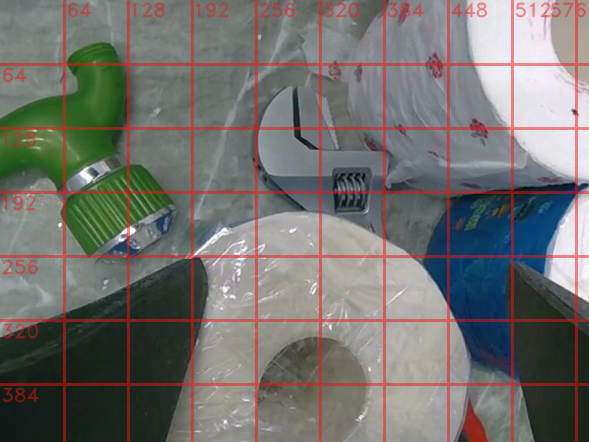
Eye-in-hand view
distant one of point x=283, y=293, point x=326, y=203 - Point x=326, y=203.
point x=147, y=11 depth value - 0.256 metres.
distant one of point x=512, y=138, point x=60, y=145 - Point x=60, y=145.
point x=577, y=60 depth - 0.181 metres.
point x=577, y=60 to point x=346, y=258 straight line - 0.112 metres.
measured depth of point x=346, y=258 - 0.168 metres.
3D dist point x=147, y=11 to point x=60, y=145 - 0.079 metres.
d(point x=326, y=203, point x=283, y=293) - 0.109 metres.
